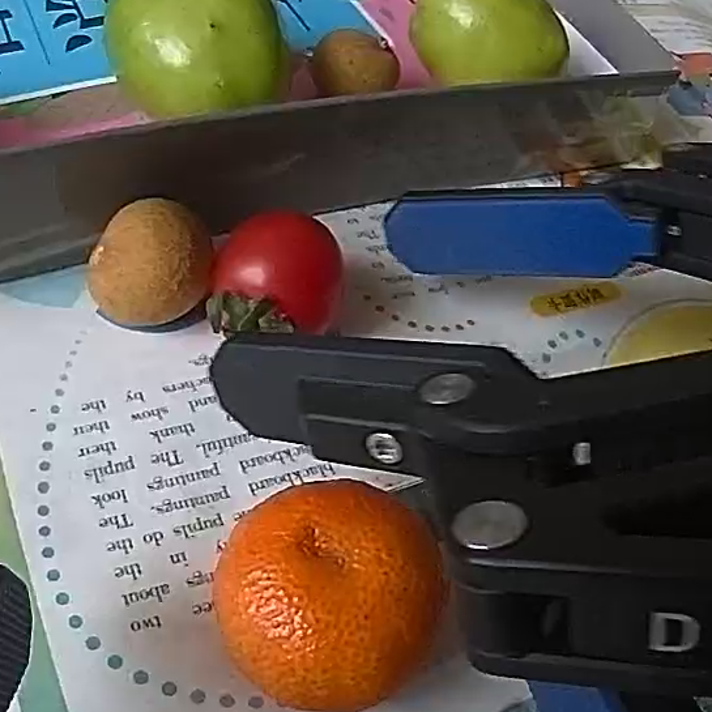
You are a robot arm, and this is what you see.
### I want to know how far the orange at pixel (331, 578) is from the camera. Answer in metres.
Close to 0.118 metres.

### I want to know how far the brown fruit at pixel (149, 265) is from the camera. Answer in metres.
Close to 0.160 metres.

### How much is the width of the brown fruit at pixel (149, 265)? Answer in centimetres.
That'd be about 2.6 centimetres.

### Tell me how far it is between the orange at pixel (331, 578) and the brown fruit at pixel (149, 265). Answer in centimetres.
About 7.5 centimetres.

